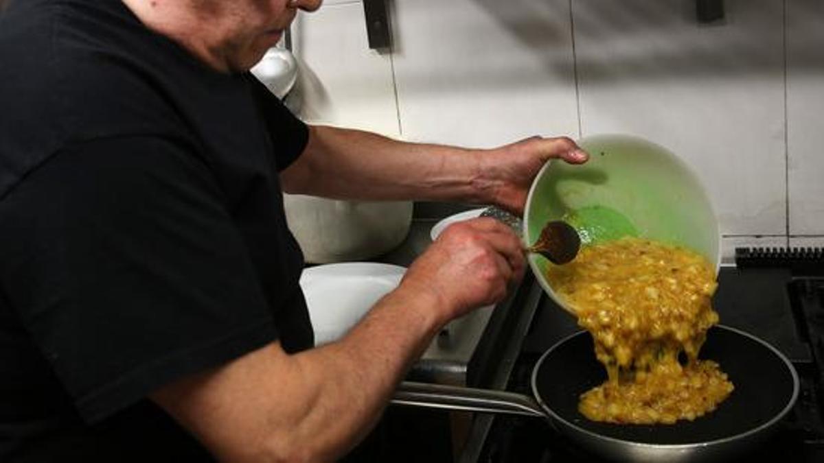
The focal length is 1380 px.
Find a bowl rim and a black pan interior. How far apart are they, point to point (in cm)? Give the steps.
Bowl rim: pixel (626, 138), depth ≈ 147.3 cm
Black pan interior: pixel (722, 422), depth ≈ 139.3 cm
Gap across the image ≈ 30.5 cm
Depth gap = 147.3 − 139.3 = 8.0 cm
Straight-line distance = √(gap across the image² + depth gap²) = √(30.5² + 8.0²) = 31.5 cm
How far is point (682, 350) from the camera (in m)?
1.42
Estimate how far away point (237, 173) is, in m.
1.18
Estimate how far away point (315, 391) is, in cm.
115.7
